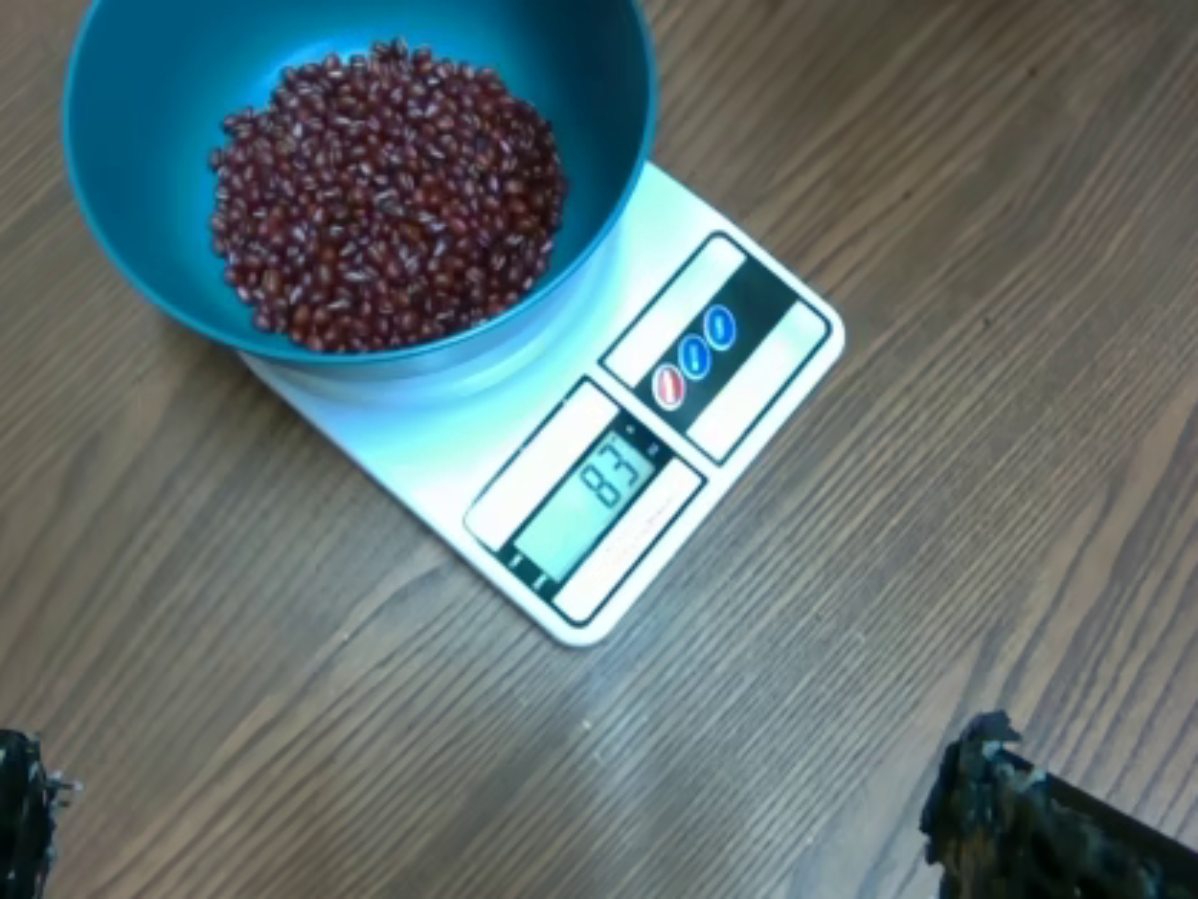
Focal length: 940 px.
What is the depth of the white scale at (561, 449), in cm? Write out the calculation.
Real size ≈ 15.0 cm
Opposite edges: (414, 510), (691, 195)
Apparent size = √((691 - 414)² + (510 - 195)²) = 419 px
Depth = focal length × real size / apparent size = 940 × 15.0 / 419 = 33.7 cm
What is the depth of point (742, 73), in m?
0.373
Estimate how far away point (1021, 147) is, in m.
0.361
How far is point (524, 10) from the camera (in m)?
0.310
